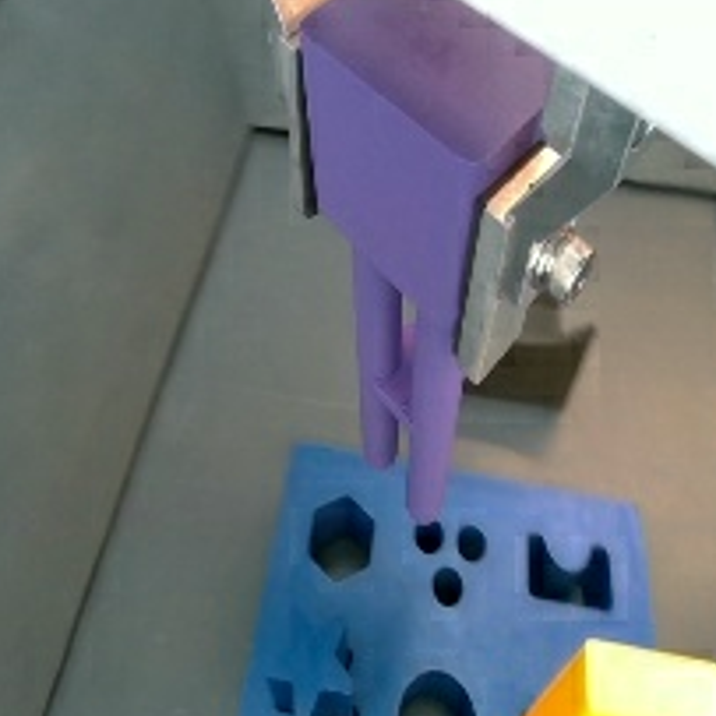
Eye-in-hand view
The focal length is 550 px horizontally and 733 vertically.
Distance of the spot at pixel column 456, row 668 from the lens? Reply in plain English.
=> 30.6 cm.
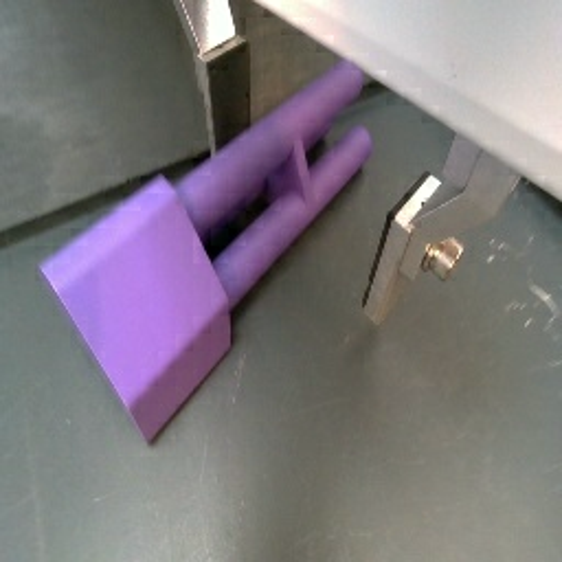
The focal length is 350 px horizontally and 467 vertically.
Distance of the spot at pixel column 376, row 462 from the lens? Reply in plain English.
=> 12.1 cm.
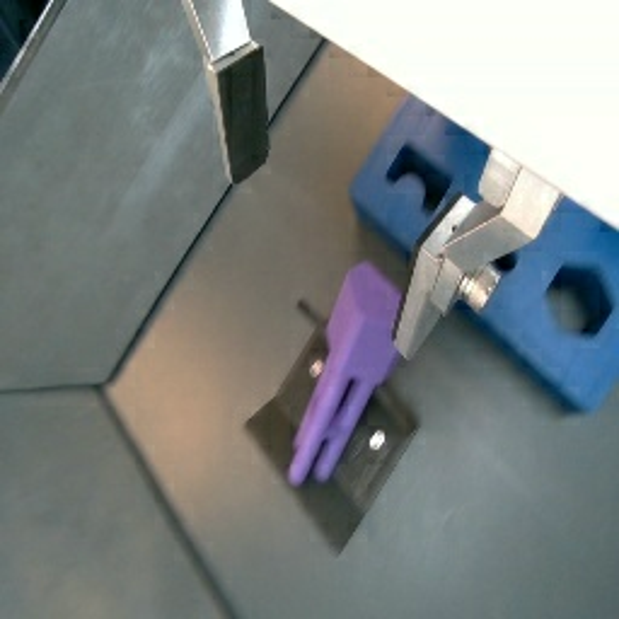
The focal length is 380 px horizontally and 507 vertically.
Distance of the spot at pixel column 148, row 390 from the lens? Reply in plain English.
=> 43.7 cm.
